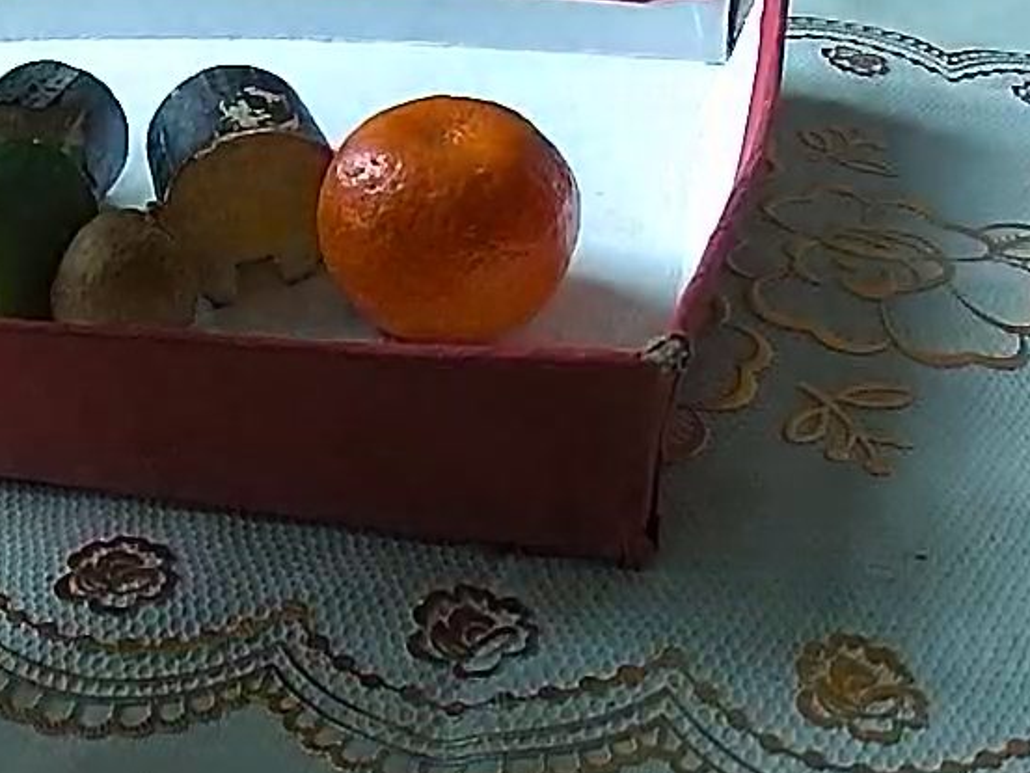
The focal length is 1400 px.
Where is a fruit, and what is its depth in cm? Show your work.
Position in the image: (449, 211)
Opposite edges: (317, 219), (580, 219)
Apparent size = 580 - 317 = 263 px
True size: about 4.3 cm
Depth = focal length * true size / apparent size = 1400 * 4.3 / 263 = 22.9 cm
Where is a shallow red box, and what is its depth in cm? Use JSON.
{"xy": [531, 447], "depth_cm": 18.4}
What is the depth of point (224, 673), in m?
0.183
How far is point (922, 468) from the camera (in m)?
0.215
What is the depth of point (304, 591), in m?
0.194
